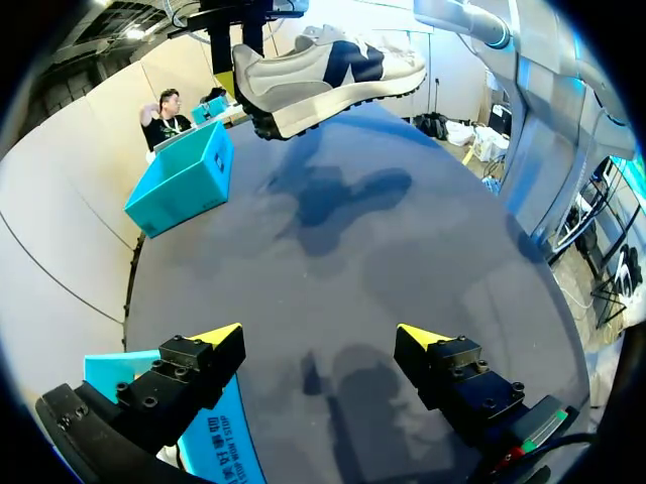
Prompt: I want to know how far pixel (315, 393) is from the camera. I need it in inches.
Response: 9.6 in

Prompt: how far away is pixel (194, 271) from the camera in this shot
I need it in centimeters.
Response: 40.5 cm

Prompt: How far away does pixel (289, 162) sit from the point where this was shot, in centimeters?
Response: 57.3 cm

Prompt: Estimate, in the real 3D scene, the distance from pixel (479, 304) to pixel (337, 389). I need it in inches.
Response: 10.1 in

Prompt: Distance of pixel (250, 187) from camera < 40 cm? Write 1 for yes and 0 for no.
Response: 0

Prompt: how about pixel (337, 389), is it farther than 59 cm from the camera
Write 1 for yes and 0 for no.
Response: 0

